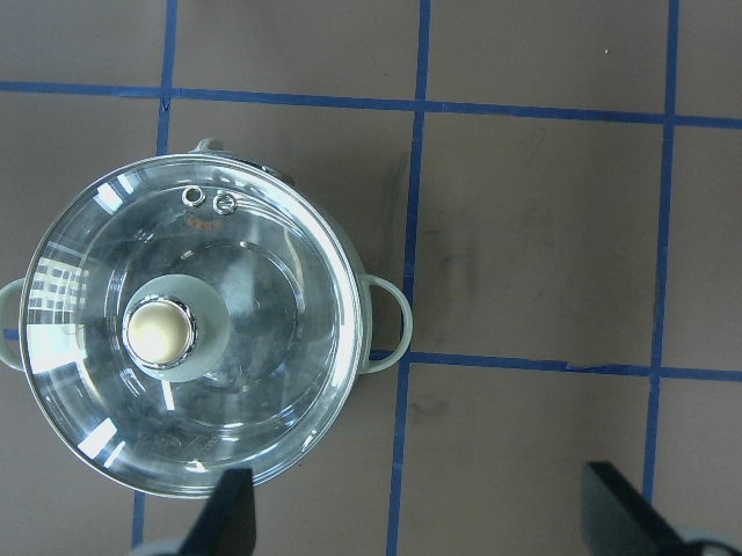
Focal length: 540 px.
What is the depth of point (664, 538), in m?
0.110
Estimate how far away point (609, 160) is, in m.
0.507
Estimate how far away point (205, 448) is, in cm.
40.6
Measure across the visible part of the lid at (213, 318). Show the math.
Actual size ≈ 24.0 cm
Endpoints: (26, 364), (355, 284)
Size in the image = √((355 − 26)² + (364 − 284)²) = 339 px
